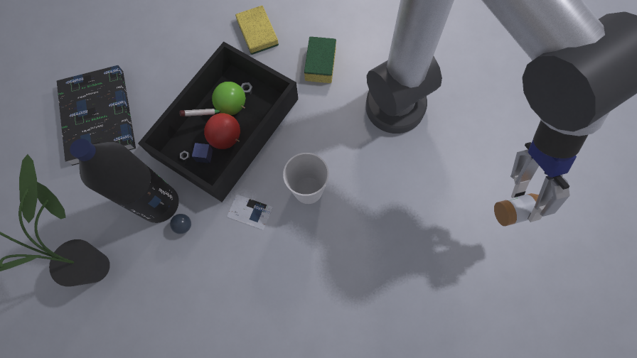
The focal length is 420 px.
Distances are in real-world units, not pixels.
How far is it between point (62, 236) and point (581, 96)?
97.2cm

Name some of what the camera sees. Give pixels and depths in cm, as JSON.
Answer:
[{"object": "card", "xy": [249, 212], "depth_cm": 91.1}, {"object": "book", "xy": [94, 109], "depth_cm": 96.9}, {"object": "bottle", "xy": [125, 180], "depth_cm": 69.3}]

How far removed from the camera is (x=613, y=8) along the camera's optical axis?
3.488 feet

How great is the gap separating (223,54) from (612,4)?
97.9cm

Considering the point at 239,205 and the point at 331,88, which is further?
the point at 331,88

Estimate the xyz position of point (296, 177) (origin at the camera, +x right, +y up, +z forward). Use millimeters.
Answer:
(-48, 2, 904)

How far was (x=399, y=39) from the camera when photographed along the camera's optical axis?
2.355 ft

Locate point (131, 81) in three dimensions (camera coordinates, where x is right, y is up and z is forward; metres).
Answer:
(-0.451, 0.236, 1.022)

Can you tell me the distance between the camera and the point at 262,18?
1.04m

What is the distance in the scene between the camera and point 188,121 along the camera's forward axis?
3.220ft

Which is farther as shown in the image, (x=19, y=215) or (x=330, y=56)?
(x=330, y=56)

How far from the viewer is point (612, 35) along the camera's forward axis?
488mm

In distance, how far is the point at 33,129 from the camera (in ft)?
3.23

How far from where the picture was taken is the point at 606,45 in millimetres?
482

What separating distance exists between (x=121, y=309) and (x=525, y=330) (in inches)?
31.62

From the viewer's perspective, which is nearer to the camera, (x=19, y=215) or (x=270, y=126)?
(x=19, y=215)

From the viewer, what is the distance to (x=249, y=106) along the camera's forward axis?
0.99 metres

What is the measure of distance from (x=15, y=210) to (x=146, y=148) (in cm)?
33.4
